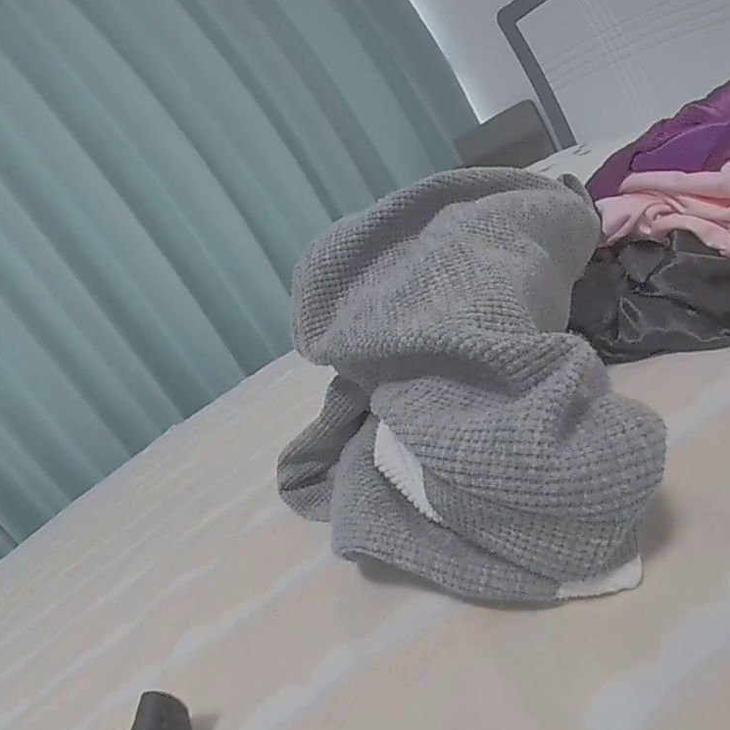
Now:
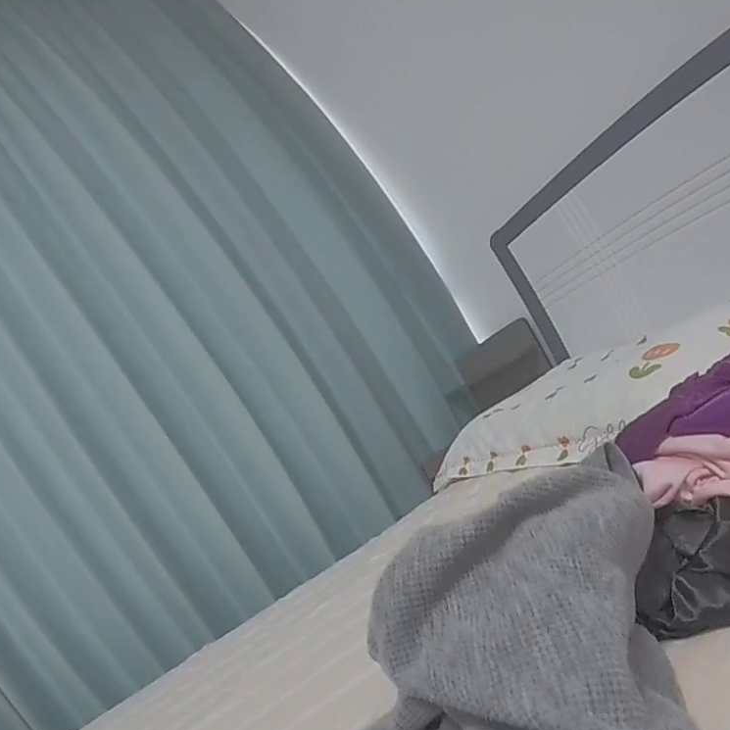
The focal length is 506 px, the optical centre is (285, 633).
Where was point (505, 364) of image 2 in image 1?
[506, 145]
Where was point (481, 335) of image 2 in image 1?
[484, 115]
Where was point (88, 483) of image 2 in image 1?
[48, 269]
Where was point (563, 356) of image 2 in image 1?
[569, 141]
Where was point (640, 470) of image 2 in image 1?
[601, 204]
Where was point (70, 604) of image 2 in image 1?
[36, 397]
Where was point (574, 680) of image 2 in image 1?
[462, 303]
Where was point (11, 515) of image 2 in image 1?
out of view
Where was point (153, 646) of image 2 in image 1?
[124, 435]
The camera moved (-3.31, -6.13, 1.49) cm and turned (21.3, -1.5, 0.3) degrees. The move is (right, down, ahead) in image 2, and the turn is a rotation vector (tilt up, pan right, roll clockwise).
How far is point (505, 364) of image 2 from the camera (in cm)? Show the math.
Match in image 1: (506, 145)
Lens distortion: too large to triangulate
Depth ~ 117.4 cm
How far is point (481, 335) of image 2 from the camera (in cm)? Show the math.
Match in image 1: (484, 115)
Lens distortion: too large to triangulate
Depth ~ 131.9 cm
